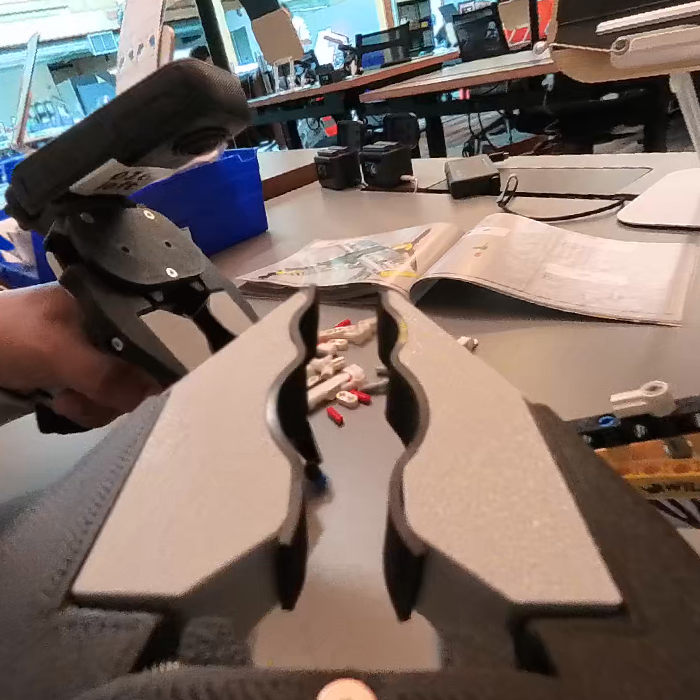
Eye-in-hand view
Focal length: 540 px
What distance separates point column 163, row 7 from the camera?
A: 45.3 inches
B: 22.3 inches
A: 45.3 inches
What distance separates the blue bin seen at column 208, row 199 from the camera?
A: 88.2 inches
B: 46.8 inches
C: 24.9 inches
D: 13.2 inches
C: 24.9 inches
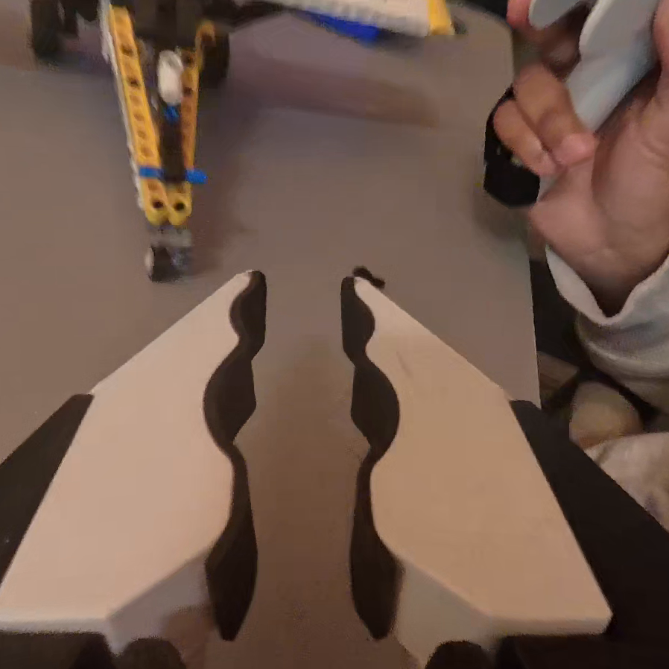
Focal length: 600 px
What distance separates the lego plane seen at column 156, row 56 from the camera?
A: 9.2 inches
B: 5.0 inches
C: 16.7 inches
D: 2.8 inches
A: 9.2 inches
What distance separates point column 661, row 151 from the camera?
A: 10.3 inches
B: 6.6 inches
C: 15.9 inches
A: 10.3 inches
